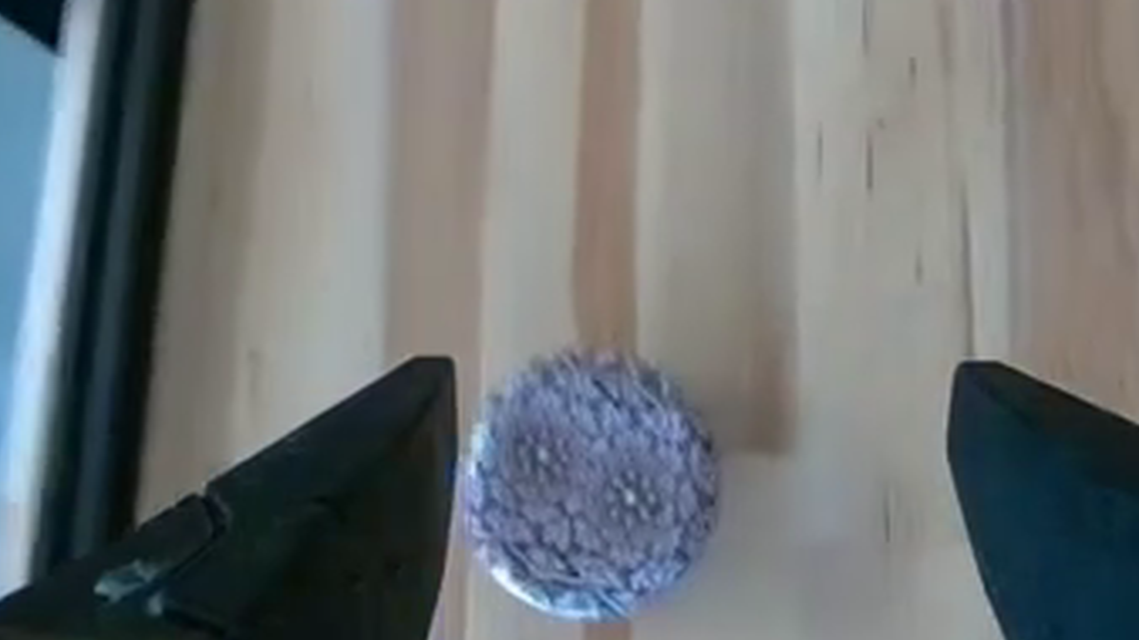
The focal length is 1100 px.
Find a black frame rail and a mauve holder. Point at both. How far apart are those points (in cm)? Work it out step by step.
Black frame rail: pixel (136, 99), depth ≈ 32.7 cm
Mauve holder: pixel (591, 483), depth ≈ 25.3 cm
Difference across the image ≈ 17.0 cm
Depth difference = 32.7 − 25.3 = 7.4 cm
Straight-line distance = √(difference across the image² + depth difference²) = √(17.0² + 7.4²) = 18.5 cm
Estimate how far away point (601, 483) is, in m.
0.253
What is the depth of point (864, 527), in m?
0.281
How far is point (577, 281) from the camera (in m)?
0.307
